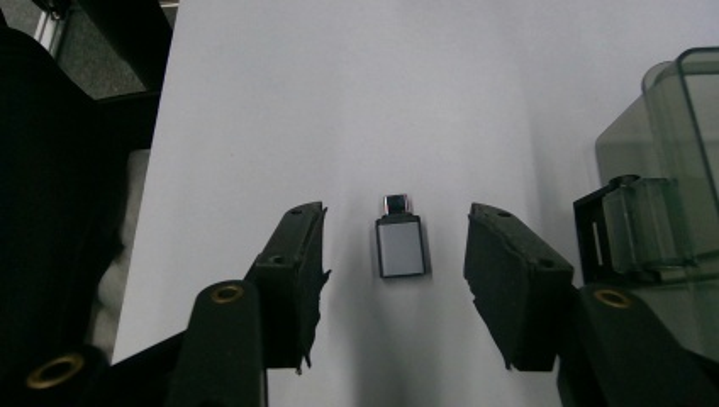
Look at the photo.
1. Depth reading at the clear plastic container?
About 0.084m
